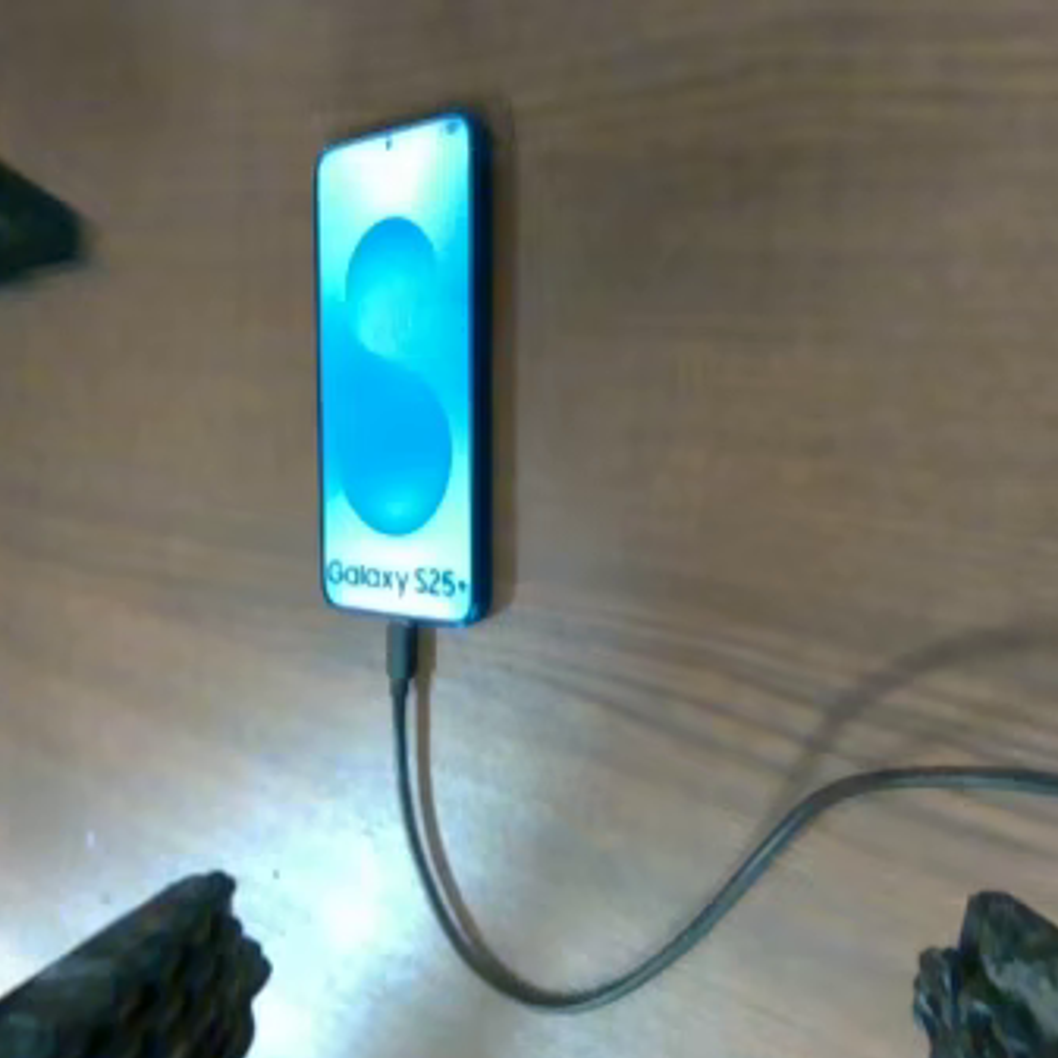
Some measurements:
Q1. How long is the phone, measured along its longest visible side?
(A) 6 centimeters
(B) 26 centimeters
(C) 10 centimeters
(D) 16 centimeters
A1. D

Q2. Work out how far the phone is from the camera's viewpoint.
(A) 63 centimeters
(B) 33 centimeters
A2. B

